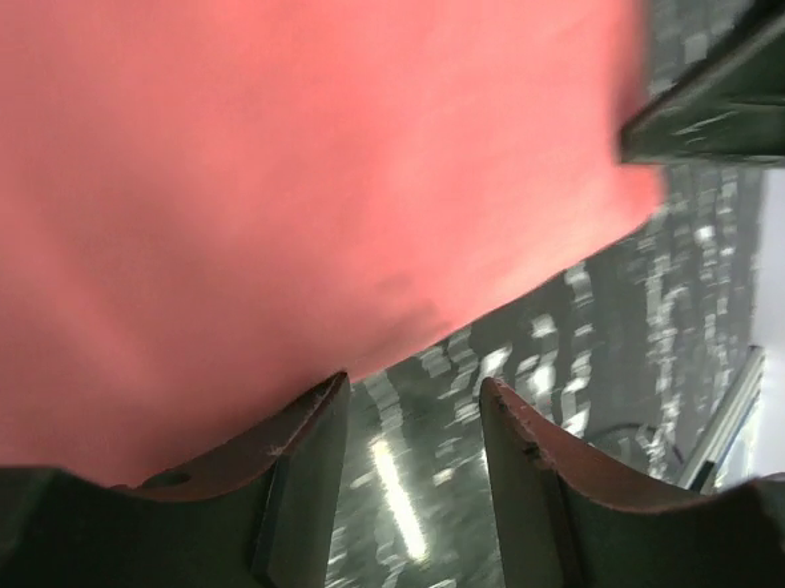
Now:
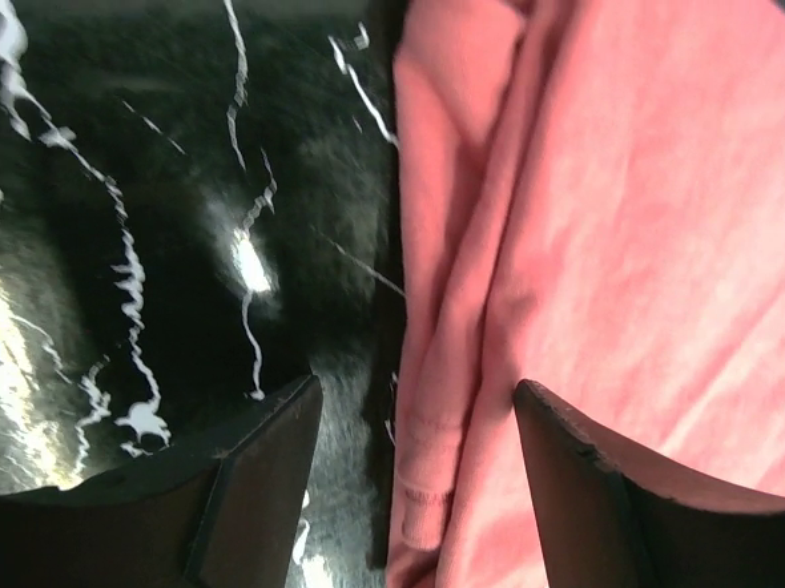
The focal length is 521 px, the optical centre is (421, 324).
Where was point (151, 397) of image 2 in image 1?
out of view
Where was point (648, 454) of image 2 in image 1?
on the gripper
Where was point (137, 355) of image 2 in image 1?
out of view
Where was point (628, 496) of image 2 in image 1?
on the gripper
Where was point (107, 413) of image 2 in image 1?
out of view
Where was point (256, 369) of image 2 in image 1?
moved
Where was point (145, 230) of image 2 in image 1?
moved
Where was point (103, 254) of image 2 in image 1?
moved
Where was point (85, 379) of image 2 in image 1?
out of view
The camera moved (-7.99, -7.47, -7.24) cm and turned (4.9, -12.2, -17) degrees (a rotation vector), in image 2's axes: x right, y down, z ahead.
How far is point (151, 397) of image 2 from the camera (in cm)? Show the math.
In image 1: out of view, so can't triangulate
Estimated depth: about 13.2 cm
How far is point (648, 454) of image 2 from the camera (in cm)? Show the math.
In image 1: it moves with the camera, so can't triangulate
Estimated depth: about 9.3 cm
